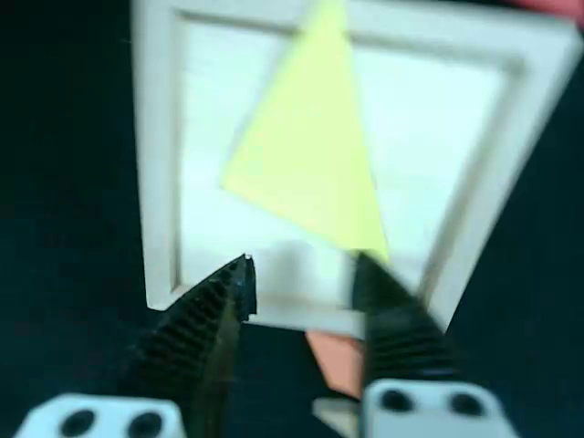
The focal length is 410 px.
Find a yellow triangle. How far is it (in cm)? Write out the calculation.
Pixel: (298, 164)
Endpoints: (235, 152), (360, 129)
Apparent size = √((360 - 235)² + (152 - 129)²) = 127 px
Physical size ≈ 4.5 cm
Depth = focal length · physical size / apparent size = 410 · 4.5 / 127 = 14.5 cm
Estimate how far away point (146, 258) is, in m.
0.17
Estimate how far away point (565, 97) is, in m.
0.14
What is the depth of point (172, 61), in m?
0.13
